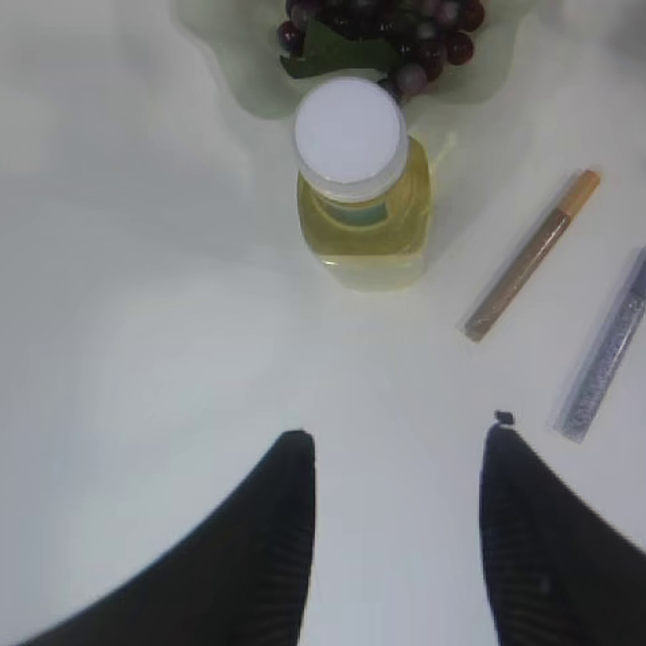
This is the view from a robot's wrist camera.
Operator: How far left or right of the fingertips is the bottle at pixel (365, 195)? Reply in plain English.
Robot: The left/right displacement of the bottle at pixel (365, 195) relative to the tool tip is 11 mm to the left.
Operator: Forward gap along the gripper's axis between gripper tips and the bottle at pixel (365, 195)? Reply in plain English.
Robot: The forward offset of the bottle at pixel (365, 195) from the gripper's fingertips along the approach axis is 134 mm.
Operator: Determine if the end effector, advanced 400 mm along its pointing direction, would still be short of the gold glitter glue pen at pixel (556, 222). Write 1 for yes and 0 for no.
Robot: 0
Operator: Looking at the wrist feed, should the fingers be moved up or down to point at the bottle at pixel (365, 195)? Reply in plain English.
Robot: In the wrist camera frame, the gripper points at the bottle at pixel (365, 195) by going up.
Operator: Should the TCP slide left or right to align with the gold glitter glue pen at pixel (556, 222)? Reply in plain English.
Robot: Aligning the TCP with the gold glitter glue pen at pixel (556, 222) requires a shift to the right.
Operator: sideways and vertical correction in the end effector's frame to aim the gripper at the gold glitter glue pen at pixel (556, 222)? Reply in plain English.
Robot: The in-plane displacement from the gripper axis to the gold glitter glue pen at pixel (556, 222) amounts to 103 mm to the right and 31 mm down.
